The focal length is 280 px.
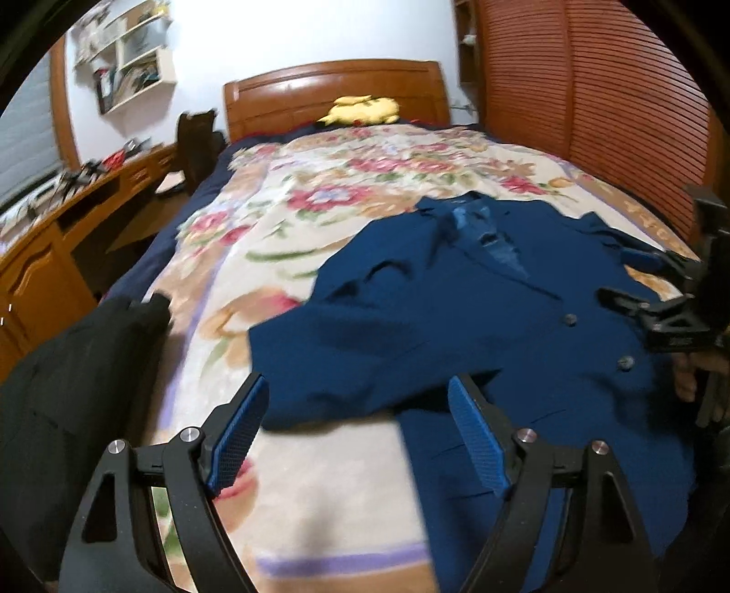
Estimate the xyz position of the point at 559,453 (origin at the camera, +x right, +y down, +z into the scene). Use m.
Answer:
(0.060, 0.044, 0.059)

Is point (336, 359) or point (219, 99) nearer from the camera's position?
point (336, 359)

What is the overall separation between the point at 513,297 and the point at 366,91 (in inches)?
66.51

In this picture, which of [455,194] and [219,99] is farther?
[219,99]

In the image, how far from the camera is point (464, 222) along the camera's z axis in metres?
0.438

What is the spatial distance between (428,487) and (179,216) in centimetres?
87.2

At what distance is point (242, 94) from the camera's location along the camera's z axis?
1.250 m

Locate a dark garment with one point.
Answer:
(69,388)

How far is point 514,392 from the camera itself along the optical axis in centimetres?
20.6

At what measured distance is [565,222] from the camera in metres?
0.408

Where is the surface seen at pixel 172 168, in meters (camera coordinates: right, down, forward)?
(-1.154, -0.857, 1.315)

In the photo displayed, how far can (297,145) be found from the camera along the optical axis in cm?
118.9

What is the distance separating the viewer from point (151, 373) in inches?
9.60

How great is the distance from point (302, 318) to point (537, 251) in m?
0.364

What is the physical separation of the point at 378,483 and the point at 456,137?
1.463m

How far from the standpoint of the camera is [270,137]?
4.269ft

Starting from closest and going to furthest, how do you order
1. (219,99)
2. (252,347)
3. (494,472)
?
(494,472), (252,347), (219,99)

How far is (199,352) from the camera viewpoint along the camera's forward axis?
28.5 centimetres
